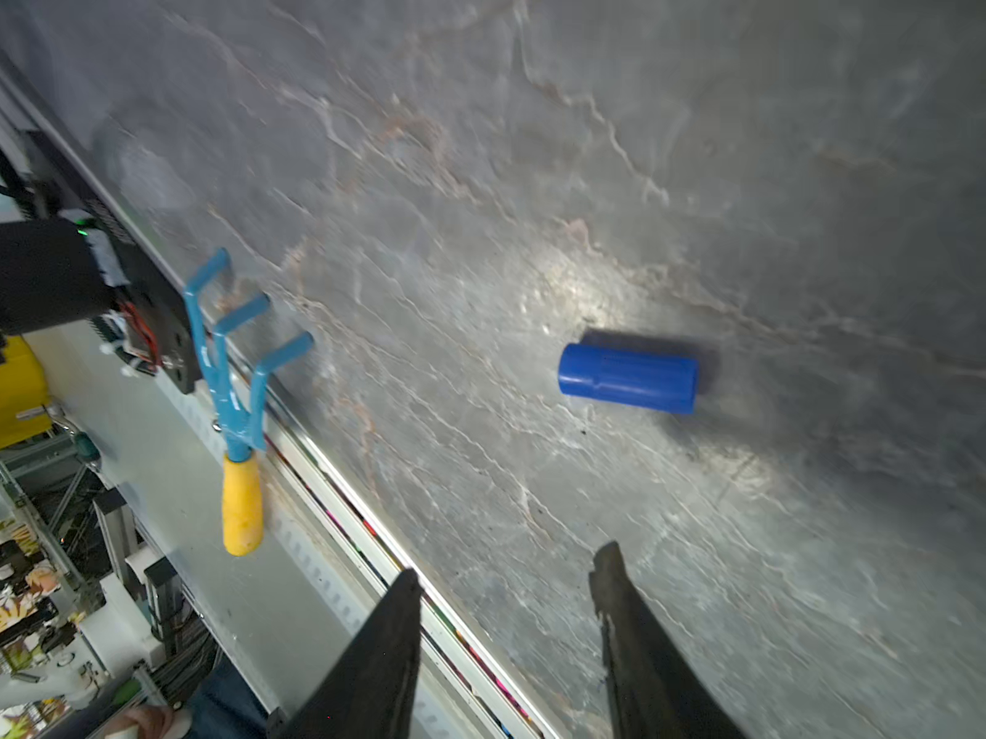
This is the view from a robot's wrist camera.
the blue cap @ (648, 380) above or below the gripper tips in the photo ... Above
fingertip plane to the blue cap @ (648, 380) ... 1 in
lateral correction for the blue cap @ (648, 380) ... Right
